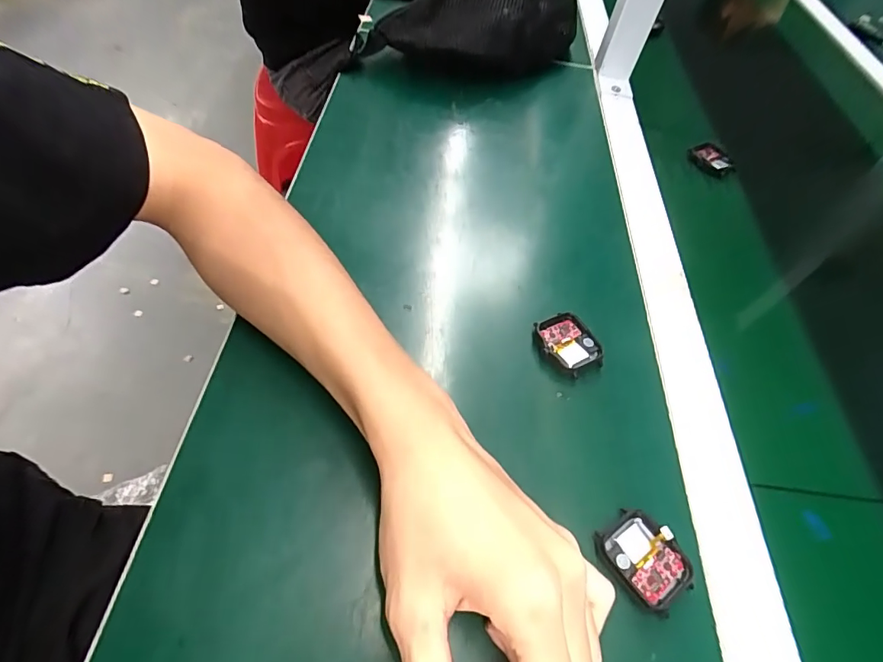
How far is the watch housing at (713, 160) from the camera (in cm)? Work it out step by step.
Edges: (695, 145), (727, 174)
Physical size ≈ 4.5 cm
Size in pixels = √((727 - 695)² + (174 - 145)²) = 43 px
Focal length ≈ 470 px
Distance = focal length × physical size / size in pixels = 470 × 4.5 / 43 = 49.2 cm
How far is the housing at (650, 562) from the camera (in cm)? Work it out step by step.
Edges: (595, 533), (667, 615)
Physical size ≈ 5.9 cm
Size in pixels = √((667 - 595)² + (615 - 533)²) = 109 px
Distance = focal length × physical size / size in pixels = 470 × 5.9 / 109 = 25.4 cm
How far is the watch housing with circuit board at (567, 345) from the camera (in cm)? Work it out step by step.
Edges: (535, 322), (578, 375)
Physical size ≈ 4.8 cm
Size in pixels = √((578 - 535)² + (375 - 322)²) = 68 px
Distance = focal length × physical size / size in pixels = 470 × 4.8 / 68 = 33.2 cm
